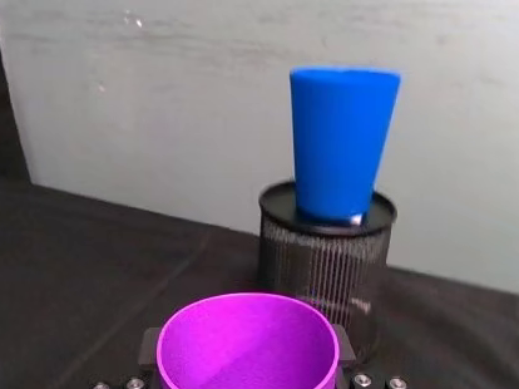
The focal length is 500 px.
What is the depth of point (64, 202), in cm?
55.4
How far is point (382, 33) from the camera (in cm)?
61.6
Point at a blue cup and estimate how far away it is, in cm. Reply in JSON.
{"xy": [341, 104], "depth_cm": 25.9}
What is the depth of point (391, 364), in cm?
31.0
